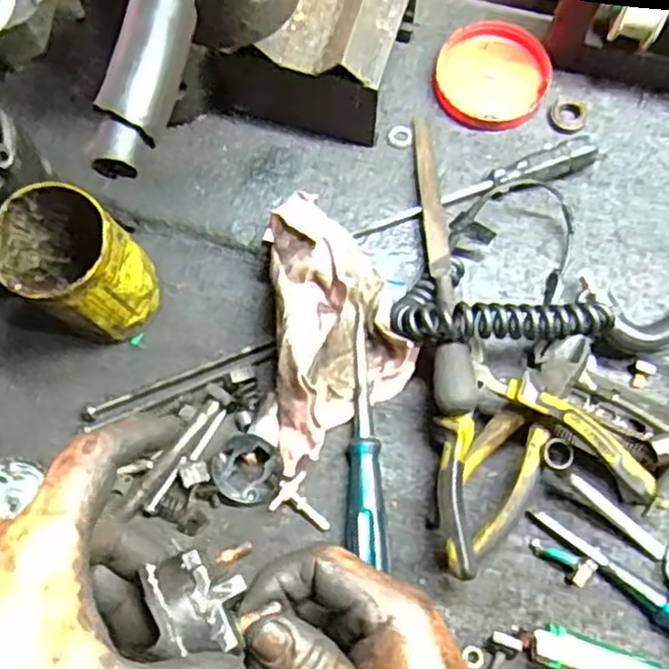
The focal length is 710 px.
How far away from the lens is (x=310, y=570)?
301 mm

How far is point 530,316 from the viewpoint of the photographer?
1.503 ft

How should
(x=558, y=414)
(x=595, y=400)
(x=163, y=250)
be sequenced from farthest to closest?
(x=163, y=250) > (x=595, y=400) > (x=558, y=414)

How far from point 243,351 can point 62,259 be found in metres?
0.140

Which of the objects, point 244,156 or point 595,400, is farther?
point 244,156

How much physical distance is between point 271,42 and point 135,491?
12.79 inches

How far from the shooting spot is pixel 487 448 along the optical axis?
1.517 ft

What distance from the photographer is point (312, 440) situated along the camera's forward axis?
0.461 m

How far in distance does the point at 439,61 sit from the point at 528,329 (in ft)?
0.797

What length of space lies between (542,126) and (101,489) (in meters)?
0.442

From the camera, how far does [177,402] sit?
1.644 feet

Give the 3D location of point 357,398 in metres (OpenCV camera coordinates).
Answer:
(0.016, 0.044, 0.493)

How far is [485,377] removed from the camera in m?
0.467

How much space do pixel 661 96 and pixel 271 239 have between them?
1.085 feet

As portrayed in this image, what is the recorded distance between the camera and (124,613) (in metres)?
0.304

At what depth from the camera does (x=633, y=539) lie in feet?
1.509

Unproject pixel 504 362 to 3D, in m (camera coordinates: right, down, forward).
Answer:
(0.121, 0.020, 0.505)

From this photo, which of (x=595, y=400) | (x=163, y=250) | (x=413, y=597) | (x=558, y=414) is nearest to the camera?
(x=413, y=597)

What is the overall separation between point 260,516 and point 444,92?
0.351 metres

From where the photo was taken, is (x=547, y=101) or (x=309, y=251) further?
(x=547, y=101)

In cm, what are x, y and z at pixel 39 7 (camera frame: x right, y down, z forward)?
(-16.5, -18.2, 39.7)

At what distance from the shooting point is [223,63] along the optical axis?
0.527 metres

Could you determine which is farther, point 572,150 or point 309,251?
point 572,150
